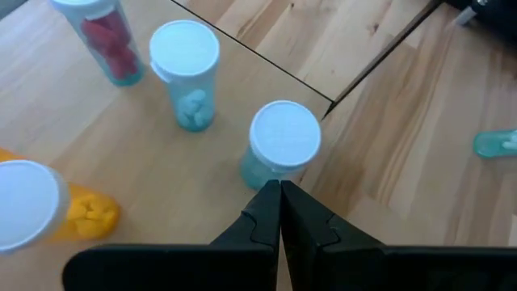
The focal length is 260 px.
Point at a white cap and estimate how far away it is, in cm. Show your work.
Pixel: (35, 196)
Opposite edges: (35, 162), (35, 240)
Span in pixels = 240 - 162 = 78 px
Actual span ≈ 2.3 cm
Depth = focal length * actual span / span in pixels = 260 * 2.3 / 78 = 7.7 cm
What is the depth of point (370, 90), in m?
0.236
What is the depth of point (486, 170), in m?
0.229
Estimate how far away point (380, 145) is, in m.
0.220
